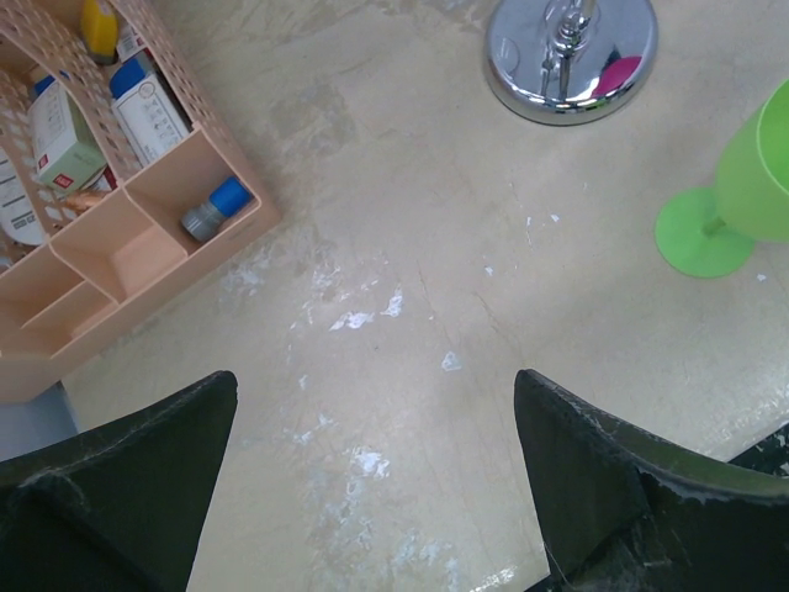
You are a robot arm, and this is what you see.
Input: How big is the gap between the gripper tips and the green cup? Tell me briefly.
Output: Measured from the fingertips, the green cup is 14.1 inches away.
